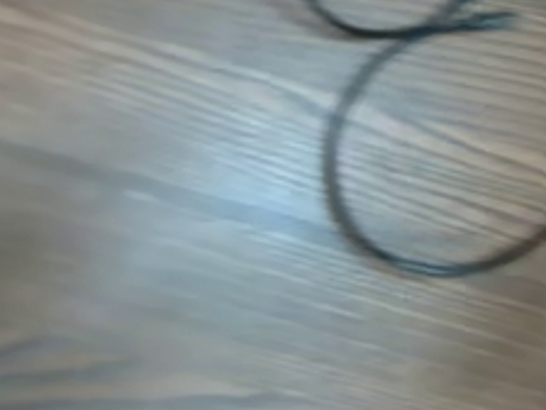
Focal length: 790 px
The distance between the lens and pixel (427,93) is 45 centimetres.
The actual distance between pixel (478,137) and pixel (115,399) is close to 24 centimetres.
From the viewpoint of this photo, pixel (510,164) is 46 centimetres away.
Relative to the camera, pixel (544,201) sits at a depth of 46 centimetres.
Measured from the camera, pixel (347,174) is 44 centimetres away.
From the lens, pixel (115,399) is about 41 centimetres away.
